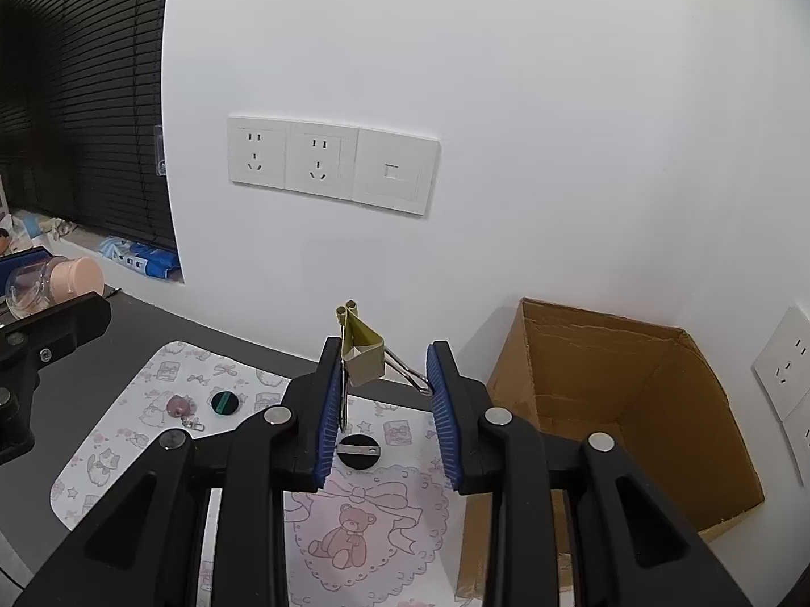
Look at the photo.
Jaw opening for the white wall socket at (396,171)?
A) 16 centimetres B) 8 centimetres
B
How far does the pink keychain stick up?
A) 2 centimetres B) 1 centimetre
A
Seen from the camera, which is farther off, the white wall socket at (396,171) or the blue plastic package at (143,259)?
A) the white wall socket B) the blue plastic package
B
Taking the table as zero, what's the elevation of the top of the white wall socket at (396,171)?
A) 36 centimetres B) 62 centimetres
A
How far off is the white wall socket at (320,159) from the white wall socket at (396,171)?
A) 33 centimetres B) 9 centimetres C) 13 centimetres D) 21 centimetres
B
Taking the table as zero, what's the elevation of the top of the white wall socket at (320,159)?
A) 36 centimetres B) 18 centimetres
A
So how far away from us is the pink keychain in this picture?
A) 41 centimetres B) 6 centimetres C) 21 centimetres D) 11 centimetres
A
